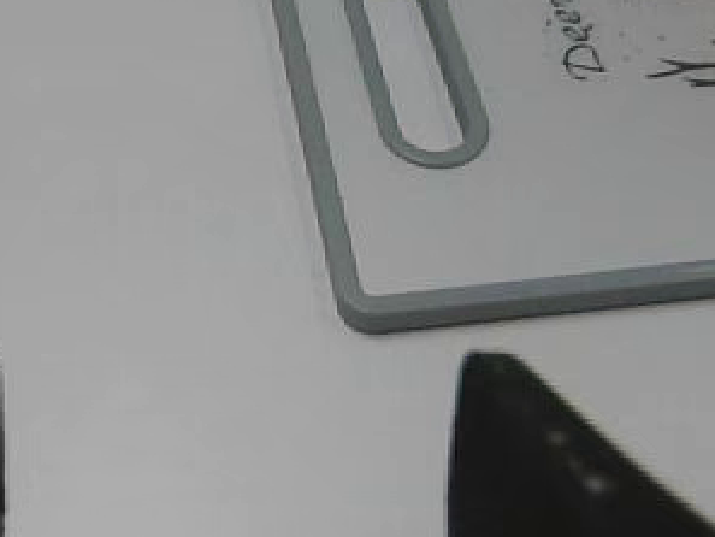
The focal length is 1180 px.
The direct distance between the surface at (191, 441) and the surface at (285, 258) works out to 74 millimeters.
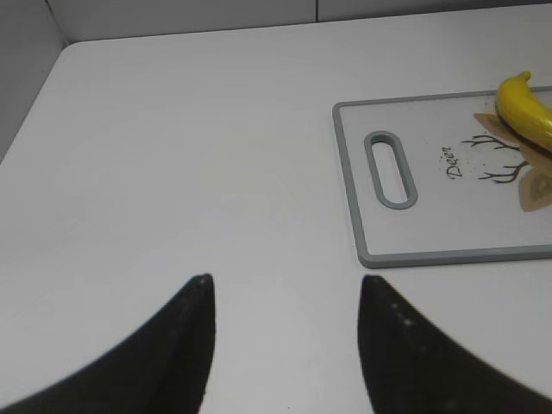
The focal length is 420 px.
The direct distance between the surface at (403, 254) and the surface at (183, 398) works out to 319 millimeters.
